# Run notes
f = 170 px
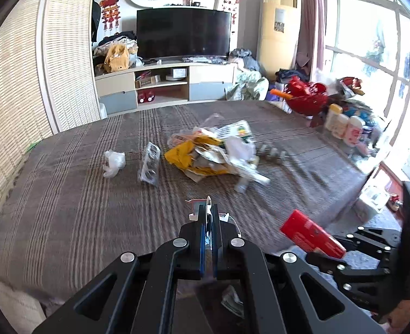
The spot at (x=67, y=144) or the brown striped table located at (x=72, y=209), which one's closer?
the brown striped table located at (x=72, y=209)
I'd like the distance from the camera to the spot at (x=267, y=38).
141.2 cm
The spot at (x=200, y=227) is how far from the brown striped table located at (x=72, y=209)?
25.7 cm
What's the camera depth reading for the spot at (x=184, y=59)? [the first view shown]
143.6 cm
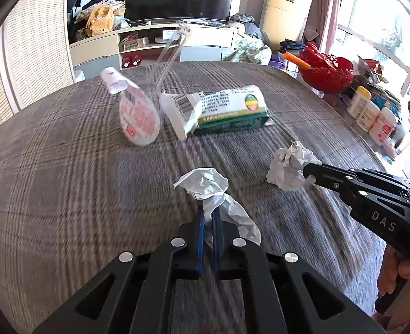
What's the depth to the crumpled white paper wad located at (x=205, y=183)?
12.3 cm
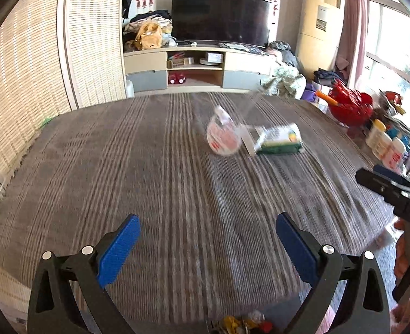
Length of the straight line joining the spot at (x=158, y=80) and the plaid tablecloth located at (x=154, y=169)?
133.9 cm
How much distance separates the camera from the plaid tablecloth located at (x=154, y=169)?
24.7 cm
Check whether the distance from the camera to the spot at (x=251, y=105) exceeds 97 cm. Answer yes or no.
no
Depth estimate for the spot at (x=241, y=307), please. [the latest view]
12.0 cm
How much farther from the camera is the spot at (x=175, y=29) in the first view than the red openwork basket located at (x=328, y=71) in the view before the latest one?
99.8 cm
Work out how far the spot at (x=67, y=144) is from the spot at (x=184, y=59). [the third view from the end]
148.9 cm
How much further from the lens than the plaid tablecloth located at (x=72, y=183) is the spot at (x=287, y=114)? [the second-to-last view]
11.8 cm
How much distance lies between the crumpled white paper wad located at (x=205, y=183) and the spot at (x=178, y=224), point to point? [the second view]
3.8 cm
